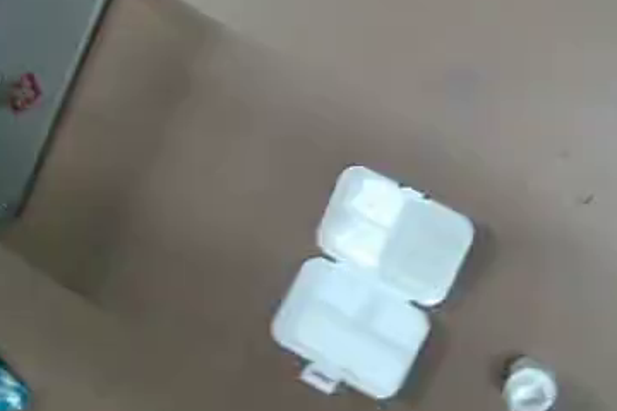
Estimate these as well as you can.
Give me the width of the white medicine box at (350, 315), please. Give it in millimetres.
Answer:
104 millimetres
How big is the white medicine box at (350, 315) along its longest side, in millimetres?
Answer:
166 millimetres
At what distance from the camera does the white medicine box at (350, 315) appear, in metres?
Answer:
0.513 metres
